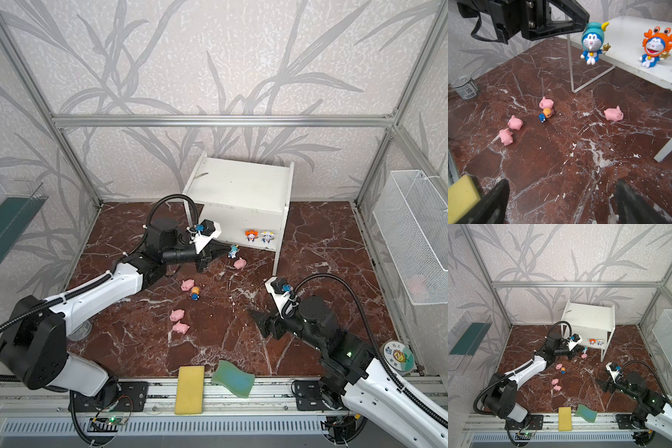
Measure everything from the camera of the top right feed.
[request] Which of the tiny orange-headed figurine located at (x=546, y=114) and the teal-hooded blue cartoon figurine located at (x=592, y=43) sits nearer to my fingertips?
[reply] teal-hooded blue cartoon figurine
